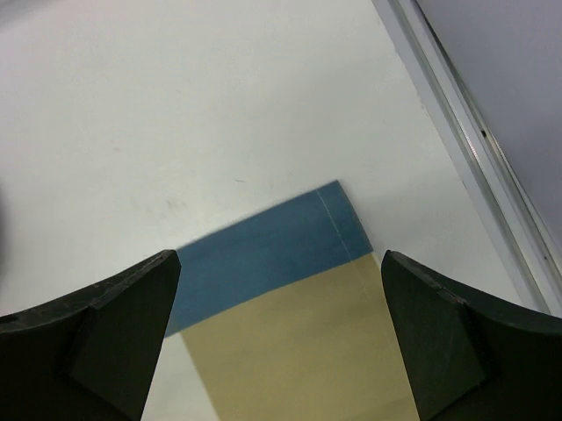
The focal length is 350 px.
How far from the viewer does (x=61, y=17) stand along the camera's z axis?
33.5 centimetres

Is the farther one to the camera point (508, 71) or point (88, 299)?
point (508, 71)

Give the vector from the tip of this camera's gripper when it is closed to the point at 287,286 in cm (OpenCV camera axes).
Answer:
(0.8, 4.4, 14.1)

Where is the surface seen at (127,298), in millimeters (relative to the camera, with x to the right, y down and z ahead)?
(-44, 26, 102)

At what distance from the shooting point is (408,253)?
289 millimetres

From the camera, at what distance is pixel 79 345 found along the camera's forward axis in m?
0.078

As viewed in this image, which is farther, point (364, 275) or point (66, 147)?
point (66, 147)

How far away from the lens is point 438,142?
29.5 centimetres

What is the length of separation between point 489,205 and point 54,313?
317 millimetres

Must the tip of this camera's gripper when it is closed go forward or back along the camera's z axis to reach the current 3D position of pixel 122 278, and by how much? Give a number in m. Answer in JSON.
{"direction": "back", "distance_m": 0.041}

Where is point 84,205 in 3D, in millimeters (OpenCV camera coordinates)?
(-177, -3, 315)

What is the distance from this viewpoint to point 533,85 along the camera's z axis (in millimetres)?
261

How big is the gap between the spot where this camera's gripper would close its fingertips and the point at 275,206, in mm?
151

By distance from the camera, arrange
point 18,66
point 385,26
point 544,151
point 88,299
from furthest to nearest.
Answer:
point 18,66
point 385,26
point 544,151
point 88,299

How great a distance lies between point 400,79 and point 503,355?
0.927 ft

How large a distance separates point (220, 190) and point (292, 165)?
0.067 metres

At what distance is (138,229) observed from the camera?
12.17 inches

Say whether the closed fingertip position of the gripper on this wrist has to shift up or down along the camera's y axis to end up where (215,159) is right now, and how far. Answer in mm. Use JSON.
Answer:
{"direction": "up", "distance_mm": 65}

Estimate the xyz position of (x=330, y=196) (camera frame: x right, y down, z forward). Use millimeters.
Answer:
(45, -10, 295)

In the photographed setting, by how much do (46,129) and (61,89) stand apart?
0.135 ft

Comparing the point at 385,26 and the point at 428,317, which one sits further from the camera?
the point at 385,26

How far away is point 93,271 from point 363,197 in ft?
0.816

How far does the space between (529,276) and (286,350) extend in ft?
0.692

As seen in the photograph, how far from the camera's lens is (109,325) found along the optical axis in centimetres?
9.1

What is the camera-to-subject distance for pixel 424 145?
0.295 meters

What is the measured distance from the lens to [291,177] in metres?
0.302

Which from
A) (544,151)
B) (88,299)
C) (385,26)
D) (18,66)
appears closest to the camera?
(88,299)
